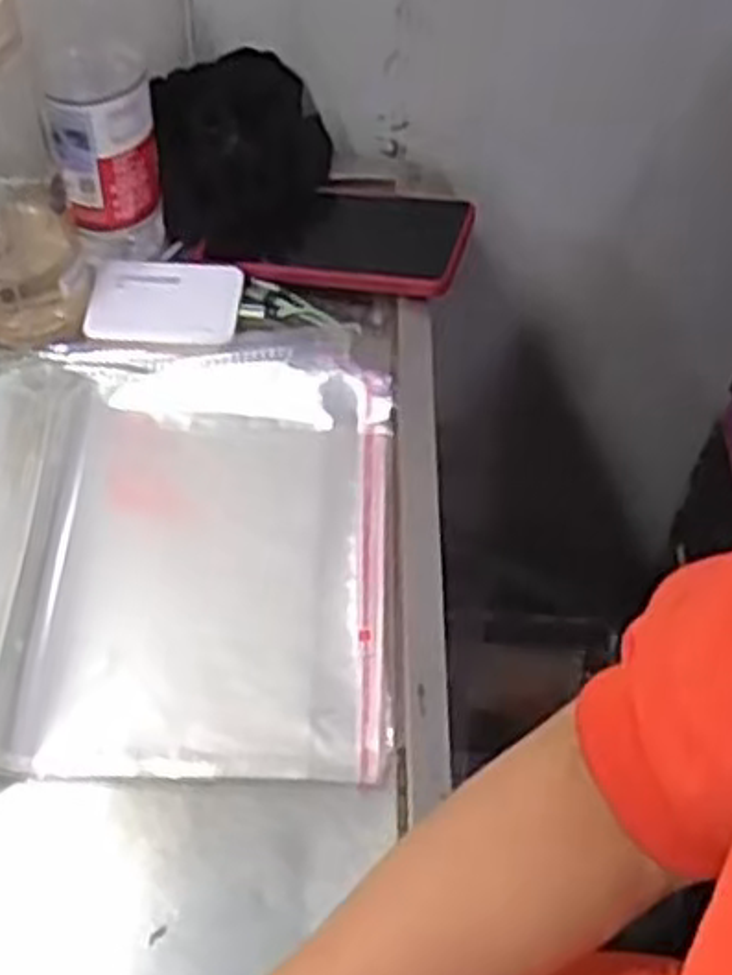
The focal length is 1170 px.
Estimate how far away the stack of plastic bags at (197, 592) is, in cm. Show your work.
Endpoints: (206, 352), (203, 779)
Physical size ≈ 22.6 cm
Size in pixels = √((206 − 203)² + (779 − 352)²) = 427 px
Distance = focal length × physical size / size in pixels = 1170 × 22.6 / 427 = 61.9 cm
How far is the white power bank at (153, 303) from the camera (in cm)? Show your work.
Endpoints: (88, 301), (239, 309)
Physical size ≈ 9.2 cm
Size in pixels = √((239 − 88)² + (309 − 301)²) = 151 px
Distance = focal length × physical size / size in pixels = 1170 × 9.2 / 151 = 71.3 cm
